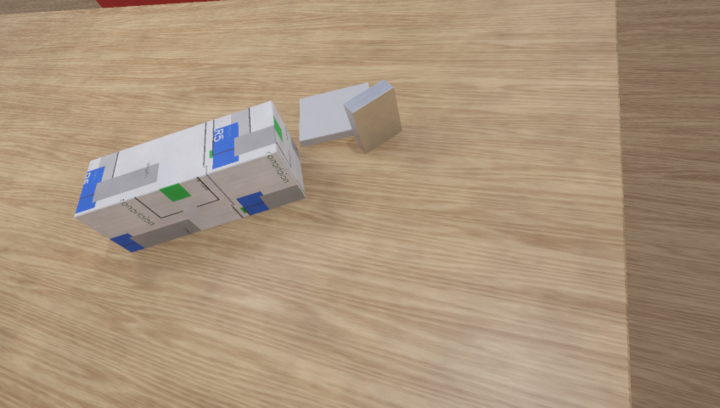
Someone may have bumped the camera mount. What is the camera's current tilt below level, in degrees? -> 54
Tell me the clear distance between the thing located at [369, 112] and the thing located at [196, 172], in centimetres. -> 7.5
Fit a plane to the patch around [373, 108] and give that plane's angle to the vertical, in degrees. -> 0
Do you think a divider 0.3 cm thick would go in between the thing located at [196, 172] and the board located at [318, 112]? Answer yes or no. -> yes
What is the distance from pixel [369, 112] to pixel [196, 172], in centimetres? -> 19.3
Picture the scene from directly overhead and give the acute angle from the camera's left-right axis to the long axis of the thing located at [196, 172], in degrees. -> 12
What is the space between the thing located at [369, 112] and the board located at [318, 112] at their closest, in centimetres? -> 0.5
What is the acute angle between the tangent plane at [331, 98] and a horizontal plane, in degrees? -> 0
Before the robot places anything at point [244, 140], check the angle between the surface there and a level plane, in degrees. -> 0
